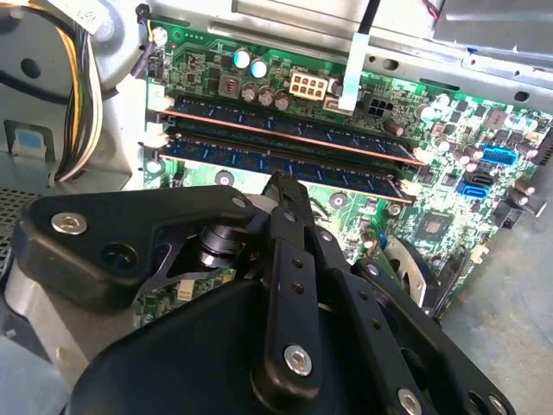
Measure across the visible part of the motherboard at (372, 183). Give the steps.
Actual size: about 24.2 cm
Edges: (146, 129), (517, 219)
Apparent size = sqrt((517 - 146)^2 + (219 - 129)^2) = 382 px
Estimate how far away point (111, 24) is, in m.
0.180
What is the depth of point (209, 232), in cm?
10.4
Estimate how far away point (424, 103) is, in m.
0.195
